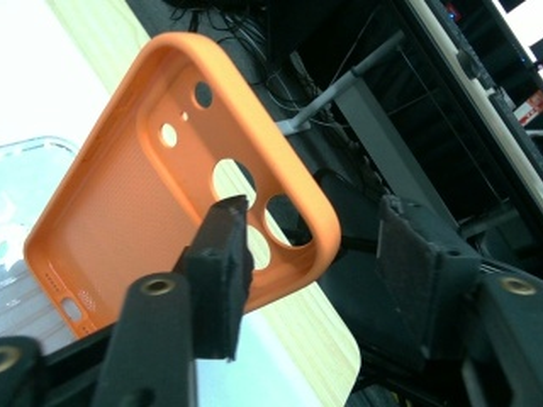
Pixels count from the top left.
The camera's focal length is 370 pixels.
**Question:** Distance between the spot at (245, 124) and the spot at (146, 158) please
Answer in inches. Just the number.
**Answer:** 1.5

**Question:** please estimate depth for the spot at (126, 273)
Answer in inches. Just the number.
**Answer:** 5.7

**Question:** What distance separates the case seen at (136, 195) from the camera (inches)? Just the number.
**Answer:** 4.4

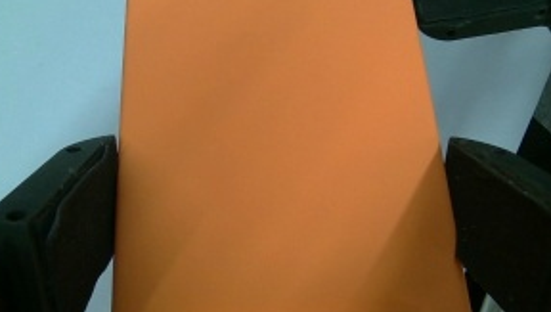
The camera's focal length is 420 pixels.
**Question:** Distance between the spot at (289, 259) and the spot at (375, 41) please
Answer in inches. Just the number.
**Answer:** 2.2

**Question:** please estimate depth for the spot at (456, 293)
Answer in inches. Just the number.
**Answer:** 3.4

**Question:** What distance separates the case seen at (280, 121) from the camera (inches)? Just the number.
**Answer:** 3.7

